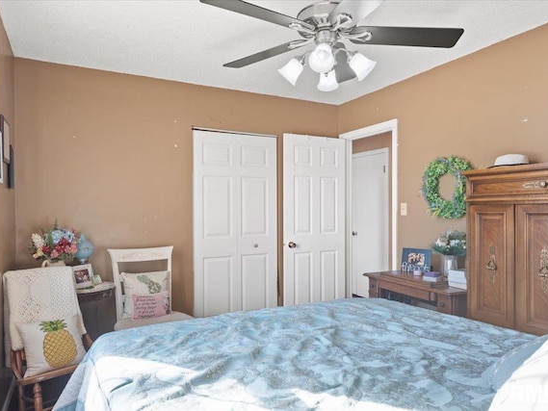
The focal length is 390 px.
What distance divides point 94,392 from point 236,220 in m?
2.59

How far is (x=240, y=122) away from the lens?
13.1 feet

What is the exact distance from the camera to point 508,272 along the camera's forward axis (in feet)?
7.46

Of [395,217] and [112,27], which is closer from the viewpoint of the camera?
[112,27]

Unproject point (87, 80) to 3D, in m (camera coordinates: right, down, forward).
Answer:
(-1.59, -1.07, 3.36)

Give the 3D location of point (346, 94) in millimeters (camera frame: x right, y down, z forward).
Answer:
(764, -1170, 4127)

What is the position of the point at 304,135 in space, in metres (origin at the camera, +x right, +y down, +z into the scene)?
(0.33, -0.76, 4.24)

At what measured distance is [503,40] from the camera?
2736 millimetres

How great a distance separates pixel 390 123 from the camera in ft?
12.2

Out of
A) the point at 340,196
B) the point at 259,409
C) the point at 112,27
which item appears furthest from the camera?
the point at 340,196

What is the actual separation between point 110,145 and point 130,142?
0.56 ft

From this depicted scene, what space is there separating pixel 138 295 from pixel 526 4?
3261mm

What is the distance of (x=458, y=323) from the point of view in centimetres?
186

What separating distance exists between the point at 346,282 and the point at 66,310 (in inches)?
111

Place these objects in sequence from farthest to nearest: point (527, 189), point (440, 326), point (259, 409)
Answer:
1. point (527, 189)
2. point (440, 326)
3. point (259, 409)

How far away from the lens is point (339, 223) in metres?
4.34

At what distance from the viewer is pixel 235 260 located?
12.7ft

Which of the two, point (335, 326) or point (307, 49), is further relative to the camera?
point (307, 49)

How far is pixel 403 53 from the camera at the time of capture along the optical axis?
2994 millimetres

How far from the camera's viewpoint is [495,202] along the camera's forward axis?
2.35 m

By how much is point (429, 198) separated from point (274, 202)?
1.53 m

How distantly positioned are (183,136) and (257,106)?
857 mm

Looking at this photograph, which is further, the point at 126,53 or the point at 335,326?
the point at 126,53
